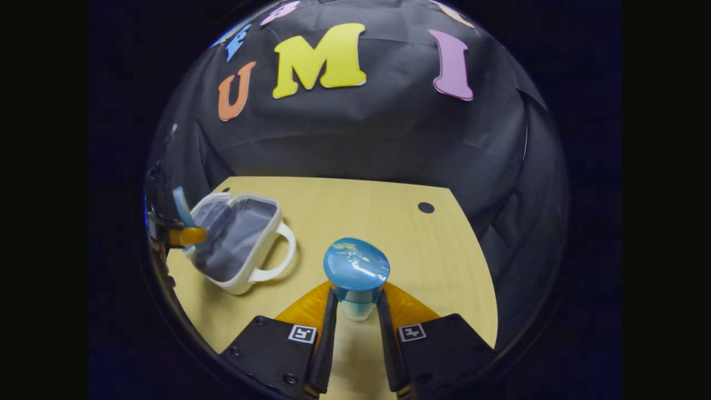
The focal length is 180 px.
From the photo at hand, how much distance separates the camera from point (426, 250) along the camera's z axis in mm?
387

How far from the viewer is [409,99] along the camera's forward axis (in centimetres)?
46.2

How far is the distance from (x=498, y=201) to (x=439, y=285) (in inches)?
26.37

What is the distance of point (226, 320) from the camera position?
0.245m

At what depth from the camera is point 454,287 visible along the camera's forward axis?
0.982 ft

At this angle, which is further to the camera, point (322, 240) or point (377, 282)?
point (322, 240)

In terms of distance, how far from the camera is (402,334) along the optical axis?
61 millimetres

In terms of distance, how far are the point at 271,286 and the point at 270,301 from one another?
0.133 ft

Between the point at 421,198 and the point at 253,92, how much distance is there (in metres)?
0.772

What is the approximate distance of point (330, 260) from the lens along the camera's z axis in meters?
0.093

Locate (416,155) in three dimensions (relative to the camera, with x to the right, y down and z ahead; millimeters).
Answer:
(231, -250, 599)

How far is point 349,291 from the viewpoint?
8.6cm

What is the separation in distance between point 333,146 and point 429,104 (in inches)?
15.36

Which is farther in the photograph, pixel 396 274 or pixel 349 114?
pixel 349 114

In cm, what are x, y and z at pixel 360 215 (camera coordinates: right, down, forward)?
(2.3, -0.4, 50.3)

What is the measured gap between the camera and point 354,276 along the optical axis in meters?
0.087

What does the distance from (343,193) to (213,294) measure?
51.8cm

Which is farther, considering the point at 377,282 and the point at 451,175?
the point at 451,175

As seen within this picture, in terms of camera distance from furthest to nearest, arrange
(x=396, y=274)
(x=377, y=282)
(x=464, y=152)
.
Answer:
(x=464, y=152), (x=396, y=274), (x=377, y=282)

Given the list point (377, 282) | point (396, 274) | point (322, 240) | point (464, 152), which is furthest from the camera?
point (464, 152)

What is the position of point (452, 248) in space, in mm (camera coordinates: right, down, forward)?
(240, 84, 384)

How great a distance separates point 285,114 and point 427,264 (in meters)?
0.717

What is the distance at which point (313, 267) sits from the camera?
0.370 meters
